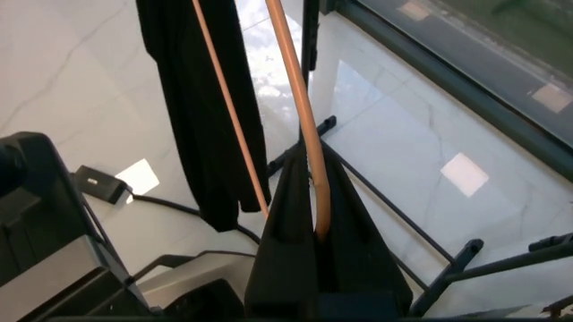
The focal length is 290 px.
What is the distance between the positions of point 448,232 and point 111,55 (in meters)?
1.801

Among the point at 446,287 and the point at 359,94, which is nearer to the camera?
the point at 446,287

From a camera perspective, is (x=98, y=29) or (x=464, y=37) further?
(x=98, y=29)

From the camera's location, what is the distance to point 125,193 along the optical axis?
119.4 cm

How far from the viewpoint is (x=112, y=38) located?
1580 mm

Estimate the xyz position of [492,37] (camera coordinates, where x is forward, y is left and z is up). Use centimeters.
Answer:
(112.8, -82.5, 49.4)

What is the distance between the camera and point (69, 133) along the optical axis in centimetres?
132.9

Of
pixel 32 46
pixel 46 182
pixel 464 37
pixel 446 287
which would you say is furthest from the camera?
pixel 32 46

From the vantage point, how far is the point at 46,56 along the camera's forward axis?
1.543 m

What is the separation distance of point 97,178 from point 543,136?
1845 millimetres

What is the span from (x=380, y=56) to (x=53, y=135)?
161.6 centimetres

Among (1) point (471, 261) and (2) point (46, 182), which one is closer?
(2) point (46, 182)

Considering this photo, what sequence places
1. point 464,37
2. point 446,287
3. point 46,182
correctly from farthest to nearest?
point 464,37, point 446,287, point 46,182

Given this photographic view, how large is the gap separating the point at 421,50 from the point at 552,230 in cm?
91.9

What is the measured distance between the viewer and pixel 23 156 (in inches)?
16.76

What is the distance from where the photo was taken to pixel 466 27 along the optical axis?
1185mm

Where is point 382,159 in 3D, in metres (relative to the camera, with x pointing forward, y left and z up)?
(1.201, -0.407, 0.008)

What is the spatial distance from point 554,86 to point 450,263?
30.28 inches

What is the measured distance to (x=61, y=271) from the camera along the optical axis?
13.70 inches

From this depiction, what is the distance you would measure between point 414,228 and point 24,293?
107.5 cm

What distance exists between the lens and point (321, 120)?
4.267ft

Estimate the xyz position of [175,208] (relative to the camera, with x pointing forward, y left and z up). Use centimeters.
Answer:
(115.5, 43.9, -19.0)

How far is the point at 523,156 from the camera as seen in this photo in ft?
3.838
